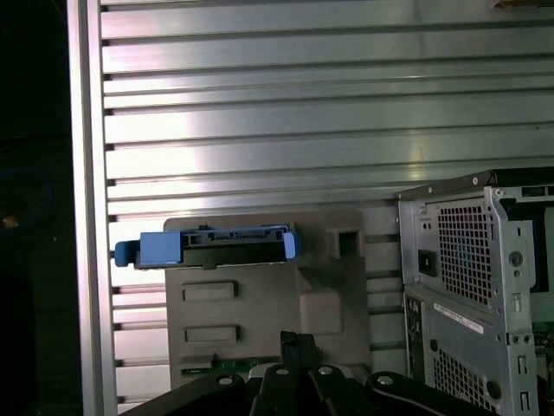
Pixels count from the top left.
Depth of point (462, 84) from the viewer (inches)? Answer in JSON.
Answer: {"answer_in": 15.3}
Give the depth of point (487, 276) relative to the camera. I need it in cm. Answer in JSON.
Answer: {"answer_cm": 24.7}
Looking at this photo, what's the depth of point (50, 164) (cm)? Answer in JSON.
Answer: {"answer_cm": 119.4}
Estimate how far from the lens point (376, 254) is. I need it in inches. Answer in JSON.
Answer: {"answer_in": 15.0}
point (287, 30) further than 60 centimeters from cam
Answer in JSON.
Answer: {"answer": false}
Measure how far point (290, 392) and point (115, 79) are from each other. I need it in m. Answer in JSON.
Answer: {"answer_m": 0.399}
